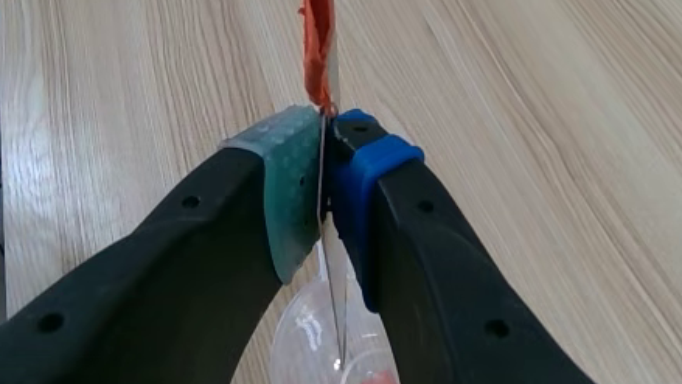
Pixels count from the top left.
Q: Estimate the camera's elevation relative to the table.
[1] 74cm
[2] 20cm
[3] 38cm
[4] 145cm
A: 3
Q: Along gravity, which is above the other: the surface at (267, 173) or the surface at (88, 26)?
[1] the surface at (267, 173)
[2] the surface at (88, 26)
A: 1
